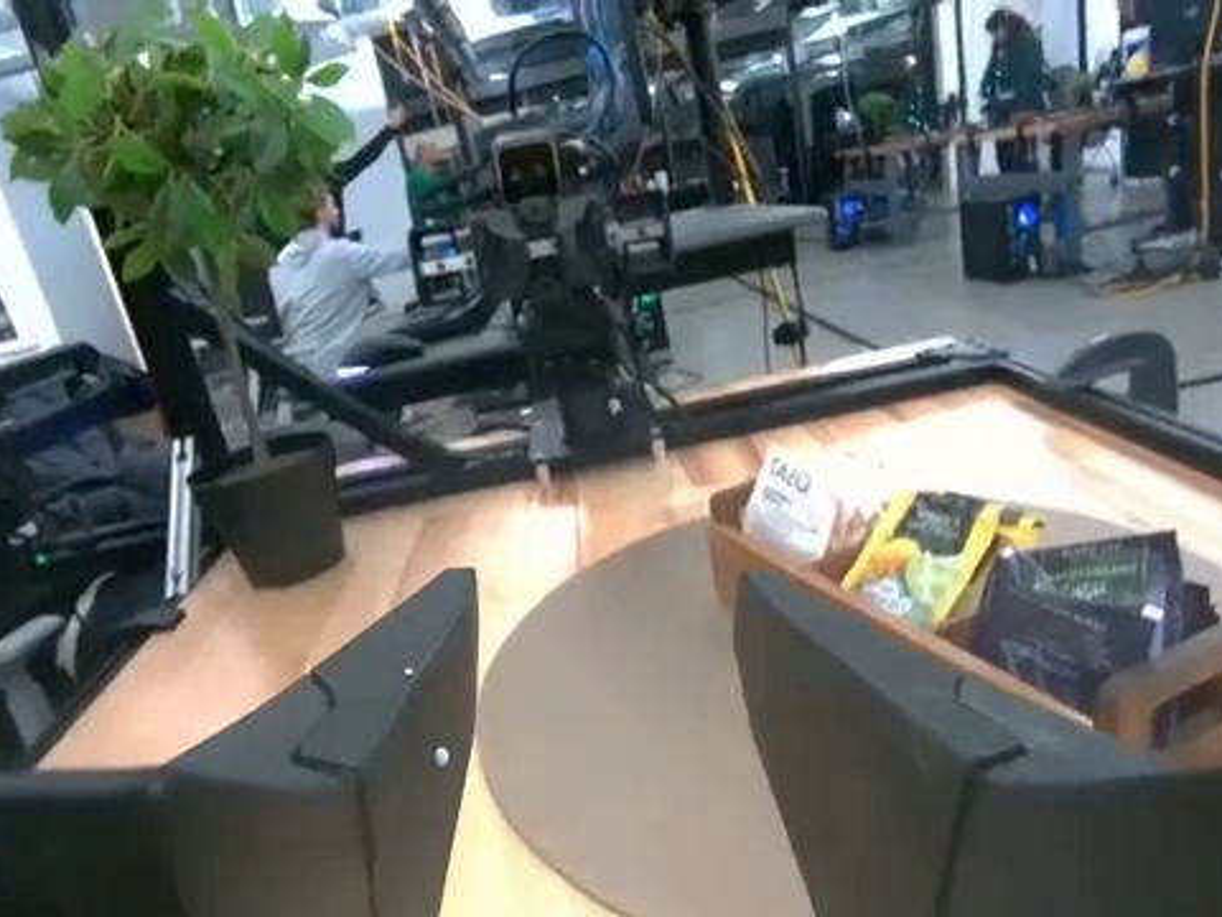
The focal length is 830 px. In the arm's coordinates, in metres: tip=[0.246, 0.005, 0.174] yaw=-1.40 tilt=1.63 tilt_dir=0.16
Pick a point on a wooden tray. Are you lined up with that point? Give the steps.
Wooden tray: pixel (1215, 671)
Spot straight below the gripper: below the picture
Offset right in the picture: about 0.185 m
Offset up in the picture: about 0.135 m
Picture right, in the arm's axes = (cos(yaw), sin(yaw)) = (cos(-1.40), sin(-1.40)) = (0.170, -0.985)
Picture up, in the arm's axes = (-sin(yaw), cos(yaw)) = (0.985, 0.170)
Move = offset right * picture right + offset up * picture up = 0.185 * (0.170, -0.985) + 0.135 * (0.985, 0.170) = (0.164, -0.159) m
New position = tip + move = (0.246, 0.005) + (0.164, -0.159) = (0.410, -0.154) m
Distance to move = sqrt(0.164^2 + (-0.159)^2) = 0.228 m
Lined up (within 0.02 m)? 0.228 >= 0.02, so no
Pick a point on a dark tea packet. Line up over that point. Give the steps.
Dark tea packet: pixel (1080, 602)
Spot straight below the gripper: below the picture
Offset right in the picture: about 0.162 m
Offset up in the picture: about 0.168 m
Picture right, in the arm's axes = (cos(yaw), sin(yaw)) = (cos(-1.40), sin(-1.40)) = (0.170, -0.985)
Picture up, in the arm's axes = (-sin(yaw), cos(yaw)) = (0.985, 0.170)
Move = offset right * picture right + offset up * picture up = 0.162 * (0.170, -0.985) + 0.168 * (0.985, 0.170) = (0.193, -0.131) m
New position = tip + move = (0.246, 0.005) + (0.193, -0.131) = (0.439, -0.126) m
Distance to move = sqrt(0.193^2 + (-0.131)^2) = 0.233 m
Lined up to begin with (within 0.02 m)? 0.233 >= 0.02, so no
